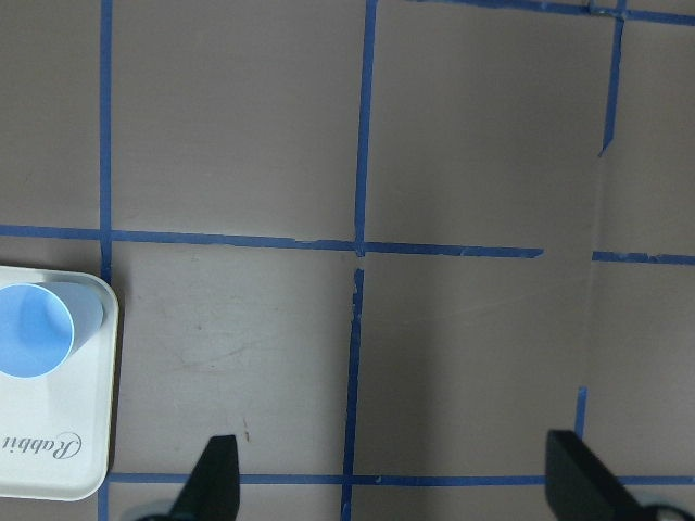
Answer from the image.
- Tell me the distance from the viewpoint to the spot at (425, 457).
- 519 millimetres.
- Length of the straight line joining the spot at (425, 457) and the spot at (237, 250)?
- 285 millimetres.
- What's the 3D distance the spot at (654, 490) to the spot at (230, 427)?
- 458 millimetres.
- Please report the distance between the lens and the spot at (156, 389).
- 491 millimetres.
- What is the distance between the camera and the spot at (136, 295)?
- 481 millimetres.
- How far back from the lens is the spot at (654, 490)?
- 544 millimetres.
